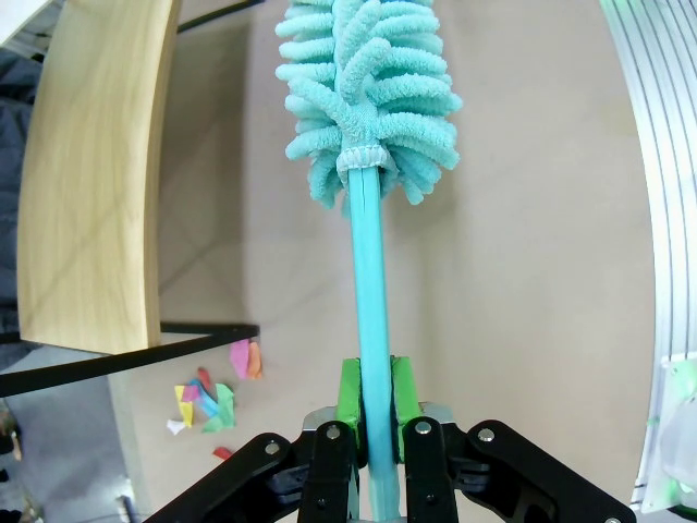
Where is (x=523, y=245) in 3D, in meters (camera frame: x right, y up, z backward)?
(0.153, 0.021, -0.332)

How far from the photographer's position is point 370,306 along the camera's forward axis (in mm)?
120

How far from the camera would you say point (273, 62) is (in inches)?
15.74

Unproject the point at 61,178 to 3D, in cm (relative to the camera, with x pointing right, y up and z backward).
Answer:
(-25.3, 7.9, -27.1)

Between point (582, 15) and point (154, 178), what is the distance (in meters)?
0.446

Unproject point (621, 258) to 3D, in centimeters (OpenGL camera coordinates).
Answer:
(24.8, 0.9, -30.7)

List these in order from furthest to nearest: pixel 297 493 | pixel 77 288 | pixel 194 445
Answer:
pixel 194 445 > pixel 77 288 > pixel 297 493

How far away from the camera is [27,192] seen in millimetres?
288

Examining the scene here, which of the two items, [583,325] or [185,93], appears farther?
[185,93]

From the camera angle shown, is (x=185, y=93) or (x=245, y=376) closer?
(x=245, y=376)

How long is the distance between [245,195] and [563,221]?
31.6 cm

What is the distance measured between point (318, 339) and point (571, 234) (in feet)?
0.846

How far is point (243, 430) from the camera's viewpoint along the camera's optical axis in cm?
39.7

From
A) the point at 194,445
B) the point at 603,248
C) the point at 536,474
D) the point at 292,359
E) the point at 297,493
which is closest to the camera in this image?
the point at 536,474

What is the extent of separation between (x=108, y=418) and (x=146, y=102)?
1657mm

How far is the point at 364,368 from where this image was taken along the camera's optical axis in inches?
4.75

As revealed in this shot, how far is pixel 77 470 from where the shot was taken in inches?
57.07

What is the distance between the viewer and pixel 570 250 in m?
0.321

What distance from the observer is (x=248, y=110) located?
406 millimetres

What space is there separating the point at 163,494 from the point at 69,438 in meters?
1.633

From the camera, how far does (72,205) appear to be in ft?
0.868

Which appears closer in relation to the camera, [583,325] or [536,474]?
[536,474]

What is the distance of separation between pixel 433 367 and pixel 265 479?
0.275 meters
